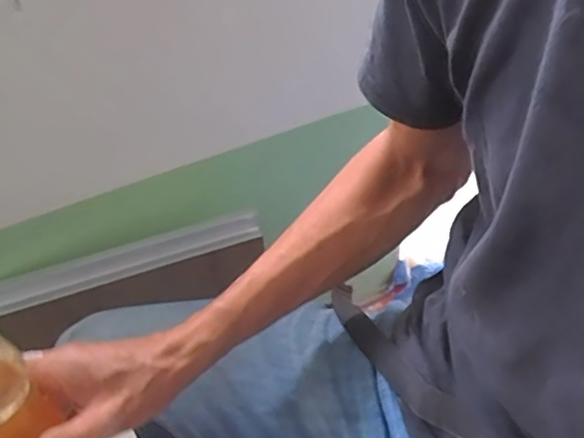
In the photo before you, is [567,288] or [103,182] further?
[103,182]

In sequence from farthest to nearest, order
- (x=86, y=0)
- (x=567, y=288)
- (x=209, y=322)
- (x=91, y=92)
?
(x=91, y=92), (x=86, y=0), (x=209, y=322), (x=567, y=288)

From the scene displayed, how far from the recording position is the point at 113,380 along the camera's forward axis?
0.399 metres

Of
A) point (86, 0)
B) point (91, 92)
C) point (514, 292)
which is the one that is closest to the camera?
point (514, 292)

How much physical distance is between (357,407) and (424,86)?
256mm

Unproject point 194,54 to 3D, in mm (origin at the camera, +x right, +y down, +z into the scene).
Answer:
(-121, -206, 740)

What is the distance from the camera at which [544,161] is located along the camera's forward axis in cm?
21.6

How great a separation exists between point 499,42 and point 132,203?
0.657 meters

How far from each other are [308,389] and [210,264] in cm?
35.1

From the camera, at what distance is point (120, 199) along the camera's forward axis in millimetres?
799

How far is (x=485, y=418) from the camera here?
0.324 meters

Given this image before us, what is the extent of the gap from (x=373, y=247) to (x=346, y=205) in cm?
4.1

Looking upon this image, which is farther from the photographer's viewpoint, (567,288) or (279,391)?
(279,391)

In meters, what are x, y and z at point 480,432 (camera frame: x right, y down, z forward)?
(0.108, 0.122, 0.326)

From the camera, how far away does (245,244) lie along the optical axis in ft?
2.671

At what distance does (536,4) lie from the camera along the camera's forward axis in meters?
0.207

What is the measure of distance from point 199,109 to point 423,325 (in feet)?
1.541

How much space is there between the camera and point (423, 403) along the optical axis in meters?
0.375

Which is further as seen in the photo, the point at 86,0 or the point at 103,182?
the point at 103,182

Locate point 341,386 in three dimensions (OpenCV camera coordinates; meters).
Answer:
(0.041, 0.137, 0.475)

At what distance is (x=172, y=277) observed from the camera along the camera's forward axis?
31.15 inches

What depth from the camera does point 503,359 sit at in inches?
11.44

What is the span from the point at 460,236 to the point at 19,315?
560 mm
